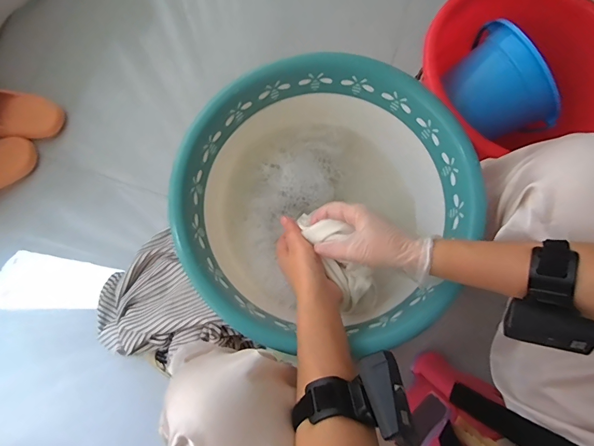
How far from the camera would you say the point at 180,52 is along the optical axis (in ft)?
5.53

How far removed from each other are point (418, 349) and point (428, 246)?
19.75 inches

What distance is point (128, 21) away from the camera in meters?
1.39

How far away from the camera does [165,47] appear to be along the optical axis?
160.0cm

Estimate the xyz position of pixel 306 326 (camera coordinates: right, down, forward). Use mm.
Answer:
(9, 108, 402)

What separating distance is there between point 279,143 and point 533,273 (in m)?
0.36

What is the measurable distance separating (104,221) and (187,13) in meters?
0.93

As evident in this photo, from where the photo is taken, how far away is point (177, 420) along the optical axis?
1.087 ft

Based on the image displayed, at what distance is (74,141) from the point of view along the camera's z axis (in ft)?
4.33

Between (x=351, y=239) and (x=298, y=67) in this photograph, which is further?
(x=298, y=67)

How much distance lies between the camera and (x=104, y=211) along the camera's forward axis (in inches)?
57.29

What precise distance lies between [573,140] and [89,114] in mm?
1433

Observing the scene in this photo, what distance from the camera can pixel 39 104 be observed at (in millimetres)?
866

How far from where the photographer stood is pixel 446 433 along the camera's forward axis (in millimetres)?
528

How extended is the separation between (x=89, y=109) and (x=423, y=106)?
4.158ft

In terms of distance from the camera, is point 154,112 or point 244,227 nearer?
point 244,227

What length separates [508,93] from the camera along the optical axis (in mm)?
669

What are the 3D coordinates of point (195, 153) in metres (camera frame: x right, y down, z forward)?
(-0.127, -0.087, 0.482)

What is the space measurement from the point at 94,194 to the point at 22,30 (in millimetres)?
538

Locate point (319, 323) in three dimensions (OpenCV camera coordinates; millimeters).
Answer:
(24, 105, 403)

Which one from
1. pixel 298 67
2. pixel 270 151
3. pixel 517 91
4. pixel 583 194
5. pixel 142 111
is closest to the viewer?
pixel 583 194

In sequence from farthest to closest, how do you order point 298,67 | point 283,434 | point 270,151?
point 270,151 → point 298,67 → point 283,434

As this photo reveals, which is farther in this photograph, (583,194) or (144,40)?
(144,40)
